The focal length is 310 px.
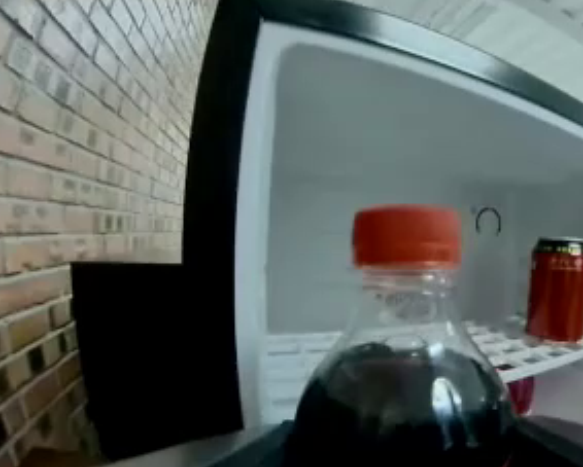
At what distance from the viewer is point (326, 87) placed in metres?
0.17

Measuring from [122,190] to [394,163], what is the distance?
78.4 centimetres

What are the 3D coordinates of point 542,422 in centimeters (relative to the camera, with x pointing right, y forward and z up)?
(7.8, 6.8, -6.4)

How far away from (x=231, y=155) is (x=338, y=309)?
0.812 ft

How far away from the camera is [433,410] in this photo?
6.6 centimetres

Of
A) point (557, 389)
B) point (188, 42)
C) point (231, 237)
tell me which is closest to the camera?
point (231, 237)

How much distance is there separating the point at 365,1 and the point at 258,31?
2319 millimetres

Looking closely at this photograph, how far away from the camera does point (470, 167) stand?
0.29m

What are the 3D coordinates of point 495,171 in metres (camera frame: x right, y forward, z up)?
(0.219, 0.292, 0.075)

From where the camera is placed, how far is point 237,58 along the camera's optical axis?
0.13 m

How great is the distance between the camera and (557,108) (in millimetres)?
149

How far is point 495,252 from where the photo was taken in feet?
1.19

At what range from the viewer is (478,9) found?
61.41 inches

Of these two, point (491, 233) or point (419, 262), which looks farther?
point (491, 233)

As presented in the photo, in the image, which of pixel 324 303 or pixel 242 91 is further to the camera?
pixel 324 303

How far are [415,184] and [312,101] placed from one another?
0.702 ft

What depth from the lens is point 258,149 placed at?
0.434 ft
